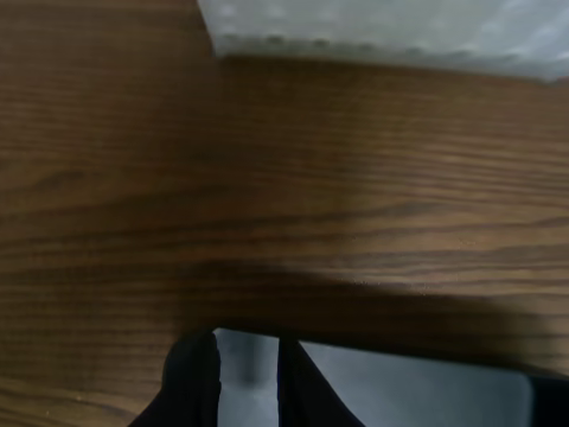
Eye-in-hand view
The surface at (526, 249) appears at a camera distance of 0.210 m.
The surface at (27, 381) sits 0.199 m from the camera.
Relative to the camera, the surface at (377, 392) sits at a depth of 0.202 m.
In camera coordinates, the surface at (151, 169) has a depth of 0.207 m.
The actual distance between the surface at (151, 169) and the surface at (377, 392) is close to 0.169 m.
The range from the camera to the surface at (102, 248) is 0.204 m.
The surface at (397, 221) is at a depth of 0.209 m.
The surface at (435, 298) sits 0.206 m from the camera.
